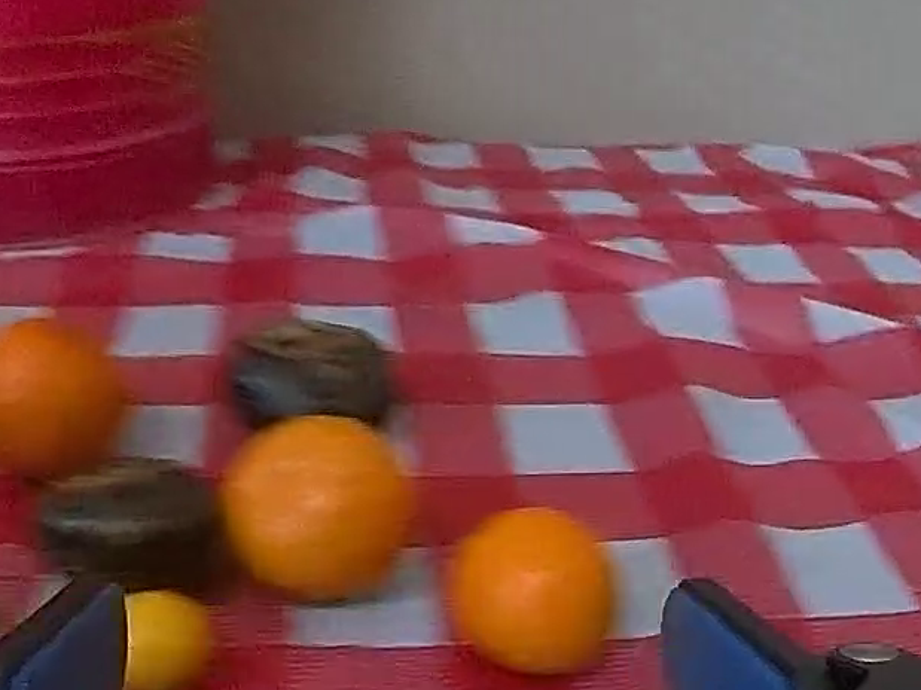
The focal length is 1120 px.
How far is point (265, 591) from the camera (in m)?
0.239
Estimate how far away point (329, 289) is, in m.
0.379
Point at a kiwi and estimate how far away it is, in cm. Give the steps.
Position in the image: (292, 365)
Opposite edges: (229, 373), (390, 371)
Size in the image = sqrt((390 - 229)^2 + (373 - 371)^2) = 161 px
Real size: about 4.2 cm
Depth = focal length * real size / size in the image = 1120 * 4.2 / 161 = 29.2 cm
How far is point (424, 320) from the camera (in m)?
0.361
